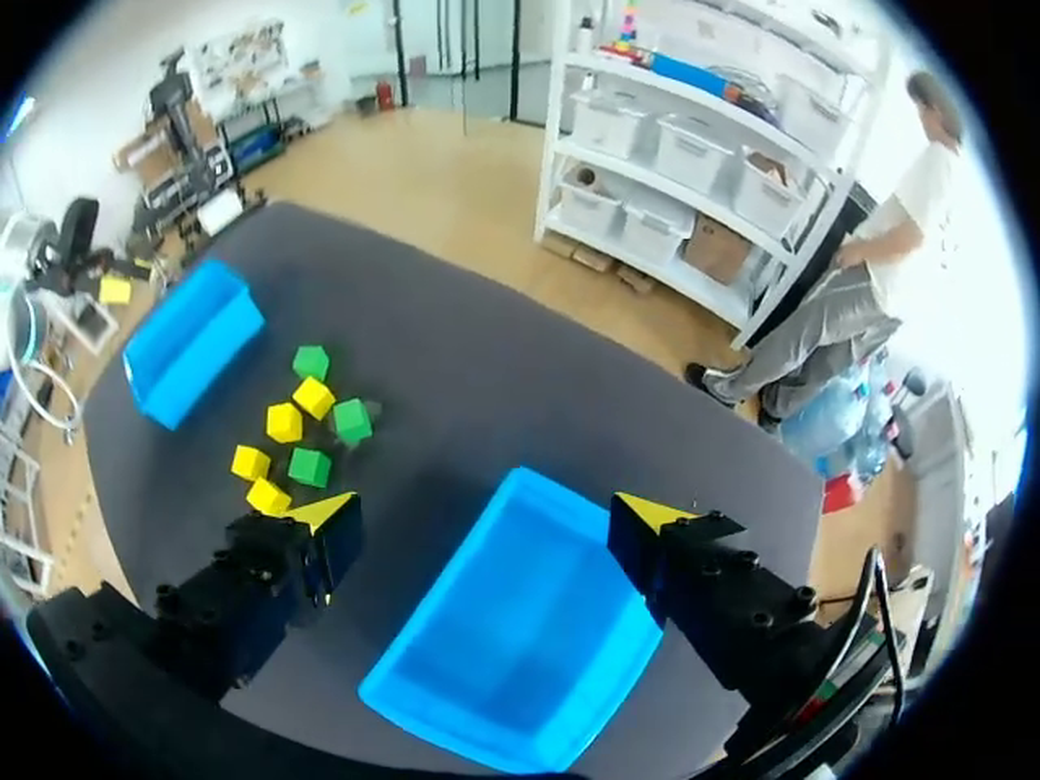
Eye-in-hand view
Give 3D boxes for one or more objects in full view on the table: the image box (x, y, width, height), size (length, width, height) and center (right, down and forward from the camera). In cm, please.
green cube: [289, 447, 43, 42], [3.6, 3.2, 3.0], [-20.1, 8.1, 28.5] cm
green cube: [333, 398, 39, 47], [3.7, 3.2, 3.2], [-16.3, 3.5, 31.3] cm

